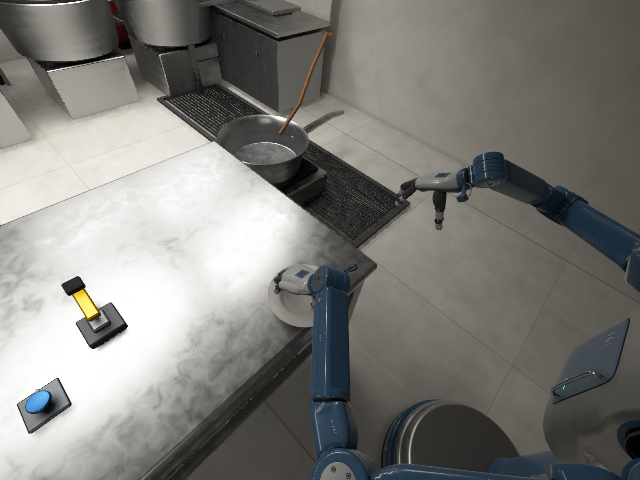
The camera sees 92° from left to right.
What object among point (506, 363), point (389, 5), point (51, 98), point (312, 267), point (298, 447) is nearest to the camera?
point (312, 267)

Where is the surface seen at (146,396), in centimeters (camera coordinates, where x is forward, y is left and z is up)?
(87.2, 48.9, -44.1)

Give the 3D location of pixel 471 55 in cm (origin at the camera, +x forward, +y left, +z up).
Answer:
(273.5, -134.0, 163.2)

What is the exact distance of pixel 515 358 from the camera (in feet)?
6.389

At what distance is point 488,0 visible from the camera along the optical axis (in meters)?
2.462

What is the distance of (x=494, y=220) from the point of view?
2772 mm

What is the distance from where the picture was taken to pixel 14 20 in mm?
2562

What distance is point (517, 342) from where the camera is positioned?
2.020 meters

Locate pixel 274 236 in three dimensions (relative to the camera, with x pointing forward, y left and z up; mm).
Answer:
(1296, 191, 15)

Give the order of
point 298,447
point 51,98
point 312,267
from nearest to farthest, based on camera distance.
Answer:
point 312,267, point 298,447, point 51,98

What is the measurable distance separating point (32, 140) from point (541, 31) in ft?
14.696

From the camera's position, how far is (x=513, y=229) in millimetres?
2717

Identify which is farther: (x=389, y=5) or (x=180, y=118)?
(x=180, y=118)

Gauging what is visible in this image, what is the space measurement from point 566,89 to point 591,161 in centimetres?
62.1

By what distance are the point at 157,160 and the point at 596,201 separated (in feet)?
12.852

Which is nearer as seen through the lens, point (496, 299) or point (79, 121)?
point (496, 299)

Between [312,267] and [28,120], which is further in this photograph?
[28,120]

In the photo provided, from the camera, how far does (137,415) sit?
0.840 m

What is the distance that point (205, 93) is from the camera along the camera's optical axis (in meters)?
3.726

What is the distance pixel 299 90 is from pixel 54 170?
2527 mm

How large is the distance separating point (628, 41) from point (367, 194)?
2005 millimetres

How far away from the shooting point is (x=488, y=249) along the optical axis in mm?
2535

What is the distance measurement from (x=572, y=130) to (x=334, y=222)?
2.072 m
